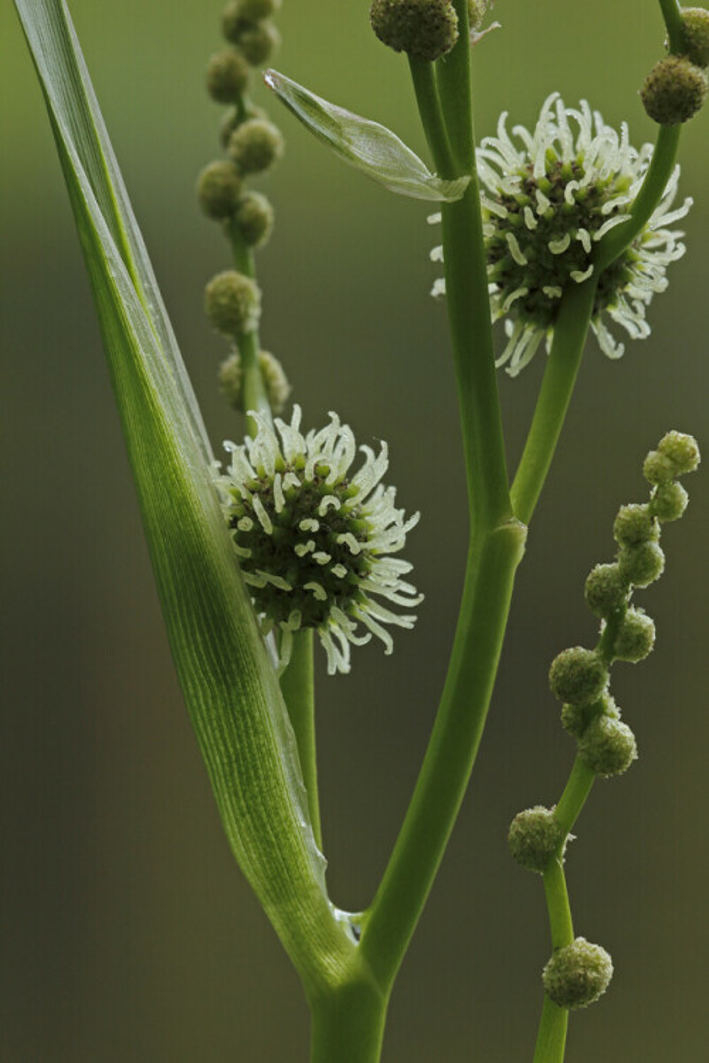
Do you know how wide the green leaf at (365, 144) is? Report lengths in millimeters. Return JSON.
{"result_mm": 4}
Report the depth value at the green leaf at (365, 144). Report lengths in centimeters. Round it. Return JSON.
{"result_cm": 16}
